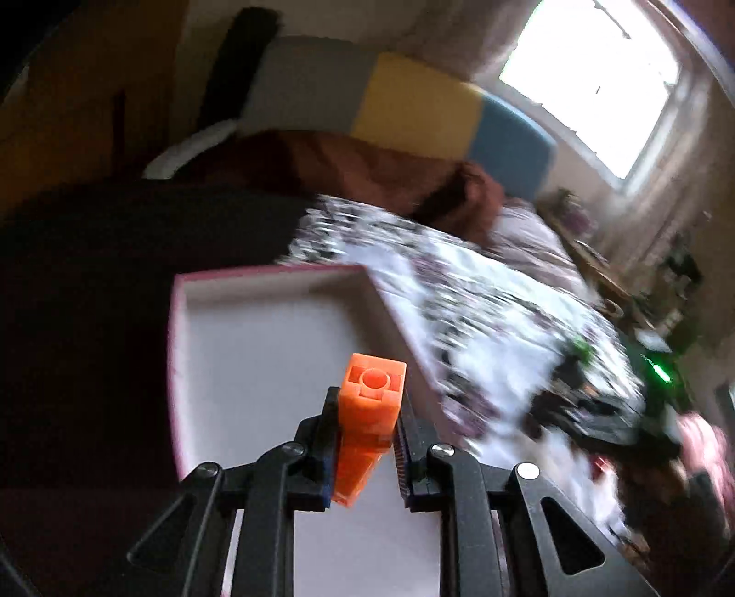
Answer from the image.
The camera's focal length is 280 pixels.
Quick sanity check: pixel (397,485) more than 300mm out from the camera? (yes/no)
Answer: No
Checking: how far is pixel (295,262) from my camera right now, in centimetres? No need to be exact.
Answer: 30
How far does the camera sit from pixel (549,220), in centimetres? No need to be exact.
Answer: 98
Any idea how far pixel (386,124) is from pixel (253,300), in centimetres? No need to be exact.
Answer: 76
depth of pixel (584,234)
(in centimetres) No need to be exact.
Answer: 110
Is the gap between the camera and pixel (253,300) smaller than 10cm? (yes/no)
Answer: No
